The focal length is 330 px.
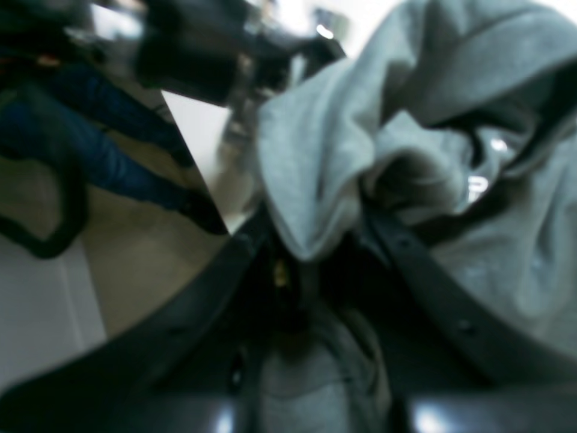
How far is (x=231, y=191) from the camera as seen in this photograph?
0.278 m

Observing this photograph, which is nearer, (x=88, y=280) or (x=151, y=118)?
(x=151, y=118)

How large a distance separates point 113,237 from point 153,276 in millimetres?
281

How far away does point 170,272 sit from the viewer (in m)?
1.278

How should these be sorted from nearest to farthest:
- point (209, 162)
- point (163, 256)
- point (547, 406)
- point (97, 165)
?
point (547, 406) → point (209, 162) → point (97, 165) → point (163, 256)

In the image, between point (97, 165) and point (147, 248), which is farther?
point (147, 248)

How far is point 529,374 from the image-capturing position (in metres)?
0.044

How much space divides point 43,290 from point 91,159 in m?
0.806

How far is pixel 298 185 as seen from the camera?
0.313 feet

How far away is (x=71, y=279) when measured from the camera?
56.68 inches

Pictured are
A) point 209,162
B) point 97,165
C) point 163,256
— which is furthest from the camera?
point 163,256

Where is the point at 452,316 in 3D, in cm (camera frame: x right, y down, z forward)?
(3.0, 1.8, 5.6)

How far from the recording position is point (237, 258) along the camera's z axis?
0.267ft

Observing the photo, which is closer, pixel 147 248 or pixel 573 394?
pixel 573 394

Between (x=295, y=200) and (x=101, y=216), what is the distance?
63.14 inches

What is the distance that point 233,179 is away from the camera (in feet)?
0.911

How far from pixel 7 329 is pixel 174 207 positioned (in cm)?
71.1

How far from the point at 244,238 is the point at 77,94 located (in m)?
0.987

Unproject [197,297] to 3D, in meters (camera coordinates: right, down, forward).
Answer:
(-0.018, 0.016, 0.069)

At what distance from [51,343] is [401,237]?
153.0 cm

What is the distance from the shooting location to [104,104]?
933mm

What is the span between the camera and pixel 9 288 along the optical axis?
1305 mm

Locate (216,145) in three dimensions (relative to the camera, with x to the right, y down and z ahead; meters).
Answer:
(-0.061, -0.062, 0.295)
